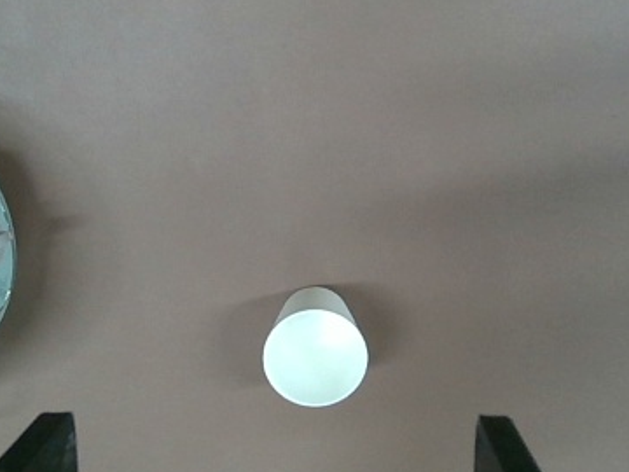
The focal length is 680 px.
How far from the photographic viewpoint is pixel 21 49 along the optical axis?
0.527 m

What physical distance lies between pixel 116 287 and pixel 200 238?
0.084 m

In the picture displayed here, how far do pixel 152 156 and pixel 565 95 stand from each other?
1.107 feet

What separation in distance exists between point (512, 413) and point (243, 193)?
0.307m

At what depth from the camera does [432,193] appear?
55.8cm

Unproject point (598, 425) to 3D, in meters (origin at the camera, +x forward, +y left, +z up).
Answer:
(0.612, -0.254, -0.169)

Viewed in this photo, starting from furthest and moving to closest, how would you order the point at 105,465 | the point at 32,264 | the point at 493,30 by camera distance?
the point at 105,465 > the point at 32,264 > the point at 493,30

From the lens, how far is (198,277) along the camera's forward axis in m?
0.575

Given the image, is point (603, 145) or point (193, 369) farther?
point (193, 369)

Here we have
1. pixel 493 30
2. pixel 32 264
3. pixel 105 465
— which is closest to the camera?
pixel 493 30

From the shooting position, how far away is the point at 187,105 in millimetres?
539

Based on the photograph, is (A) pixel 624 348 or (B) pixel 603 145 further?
(A) pixel 624 348

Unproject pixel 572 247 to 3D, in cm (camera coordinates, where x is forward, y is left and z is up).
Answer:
(57.0, -21.8, -0.9)

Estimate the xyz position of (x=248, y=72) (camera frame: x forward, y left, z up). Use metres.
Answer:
(0.533, 0.052, 0.130)

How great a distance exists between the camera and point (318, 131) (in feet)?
1.787

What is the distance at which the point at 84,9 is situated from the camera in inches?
20.44

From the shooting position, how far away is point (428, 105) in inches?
21.26

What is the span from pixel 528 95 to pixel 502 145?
4.5 centimetres

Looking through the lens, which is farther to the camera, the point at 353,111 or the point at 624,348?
the point at 624,348

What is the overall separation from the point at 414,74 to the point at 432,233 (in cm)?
13.2

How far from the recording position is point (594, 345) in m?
0.593

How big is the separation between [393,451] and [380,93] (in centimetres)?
31.8

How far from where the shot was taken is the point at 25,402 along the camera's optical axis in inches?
23.75
